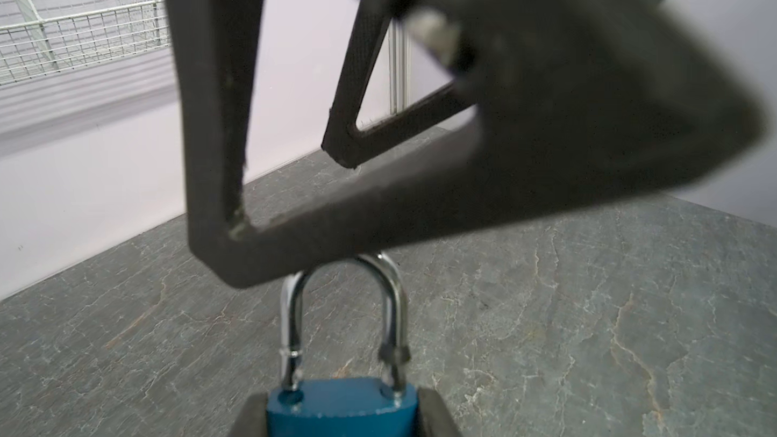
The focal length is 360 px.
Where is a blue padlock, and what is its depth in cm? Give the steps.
Position in the image: (341, 424)
Edge pixels: (270, 395), (416, 395)
Span in pixels = 416 − 270 = 146 px
Actual span ≈ 3.6 cm
Depth = focal length × actual span / span in pixels = 360 × 3.6 / 146 = 8.9 cm
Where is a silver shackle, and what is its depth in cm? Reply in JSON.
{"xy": [395, 355], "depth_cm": 8.8}
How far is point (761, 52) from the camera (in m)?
0.454
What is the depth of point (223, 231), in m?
0.066
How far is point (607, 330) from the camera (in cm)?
36.5
